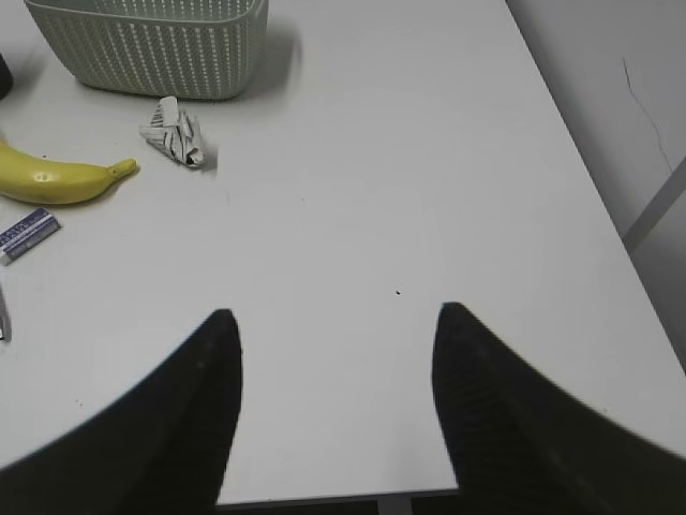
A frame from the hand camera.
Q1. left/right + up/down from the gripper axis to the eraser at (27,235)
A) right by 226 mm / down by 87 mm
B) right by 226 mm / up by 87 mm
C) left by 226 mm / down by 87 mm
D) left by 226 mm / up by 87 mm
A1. C

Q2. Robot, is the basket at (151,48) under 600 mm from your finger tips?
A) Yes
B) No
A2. A

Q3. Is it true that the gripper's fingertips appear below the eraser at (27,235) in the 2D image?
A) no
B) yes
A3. B

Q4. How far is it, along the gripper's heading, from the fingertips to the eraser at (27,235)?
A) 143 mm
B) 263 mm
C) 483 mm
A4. B

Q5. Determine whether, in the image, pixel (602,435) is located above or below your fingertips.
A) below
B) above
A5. A

